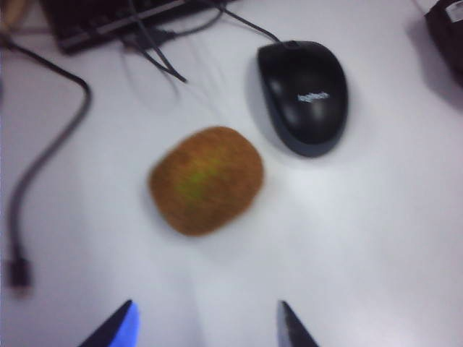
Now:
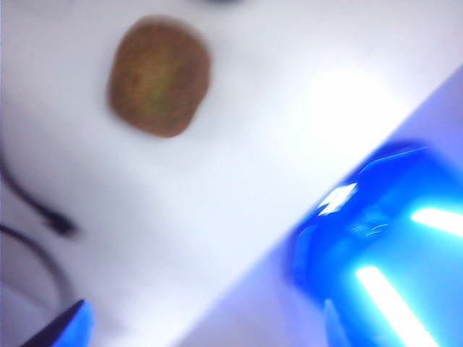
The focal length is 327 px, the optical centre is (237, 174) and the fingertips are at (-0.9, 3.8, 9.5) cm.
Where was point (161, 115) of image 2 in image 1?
[188, 198]
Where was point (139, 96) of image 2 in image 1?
[178, 174]
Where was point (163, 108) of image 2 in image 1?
[193, 193]
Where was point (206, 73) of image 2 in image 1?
[252, 190]
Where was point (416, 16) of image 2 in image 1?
out of view
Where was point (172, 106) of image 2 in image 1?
[203, 196]
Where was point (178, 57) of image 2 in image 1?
[232, 159]
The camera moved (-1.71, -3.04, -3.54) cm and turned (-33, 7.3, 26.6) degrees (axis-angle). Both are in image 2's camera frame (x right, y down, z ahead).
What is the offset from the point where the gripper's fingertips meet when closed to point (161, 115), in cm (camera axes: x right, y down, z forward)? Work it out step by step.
In image 1: (188, 198)
Lens distortion: small
Without the rotation = (188, 198) rotated by (33, -7.3, -26.6) degrees = (107, 35)
Shift in y = 35 - 115 = -80 px
Pixels from centre = 35 - 174 = -139 px
Depth = (focal length * move down - pixels from centre * move ahead) / shift = (327 * (-3.04) - (-139) * (-3.54)) / (-80) = (-994.08 - 492.06) / (-80) = -1486.14 / (-80) = 18.6 cm
Right of the camera = (x - centre x) * depth / focal length = (161 - 237) * 18.6 / 327 = -4.3 cm
Down from the camera = (y - centre y) * depth / focal length = (115 - 174) * 18.6 / 327 = -3.4 cm
Offset = (right, down, depth) - fingertips = (-4.3, -3.4, 18.6) - (-0.9, 3.8, 9.5) = (-3.4, -7.2, 9.1) cm
Is that point where the fingertips would close? no
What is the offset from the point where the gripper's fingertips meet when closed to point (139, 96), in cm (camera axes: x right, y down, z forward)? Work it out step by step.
In image 1: (178, 174)
Lens distortion: small
Without the rotation = (178, 174) rotated by (33, -7.3, -26.6) degrees = (79, 13)
Shift in y = 13 - 96 = -83 px
Pixels from centre = 13 - 174 = -161 px
Depth = (focal length * move down - pixels from centre * move ahead) / shift = (327 * (-3.04) - (-161) * (-3.54)) / (-83) = (-994.08 - 569.94) / (-83) = -1564.02 / (-83) = 18.8 cm
Right of the camera = (x - centre x) * depth / focal length = (139 - 237) * 18.8 / 327 = -5.6 cm
Down from the camera = (y - centre y) * depth / focal length = (96 - 174) * 18.8 / 327 = -4.5 cm
Offset = (right, down, depth) - fingertips = (-5.6, -4.5, 18.8) - (-0.9, 3.8, 9.5) = (-4.7, -8.3, 9.3) cm
Is that point where the fingertips would close? no
